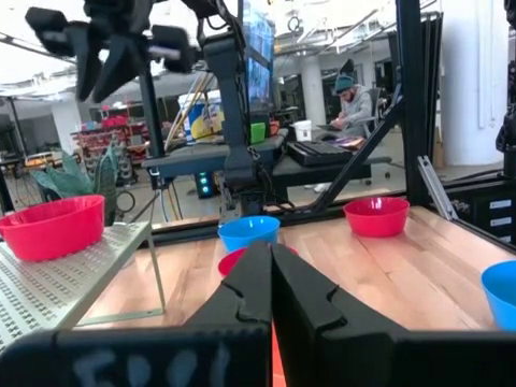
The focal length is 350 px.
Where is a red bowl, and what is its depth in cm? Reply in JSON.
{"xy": [369, 218], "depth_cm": 70.7}
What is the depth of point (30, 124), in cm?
456.8
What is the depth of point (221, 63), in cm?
68.7
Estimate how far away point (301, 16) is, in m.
4.503
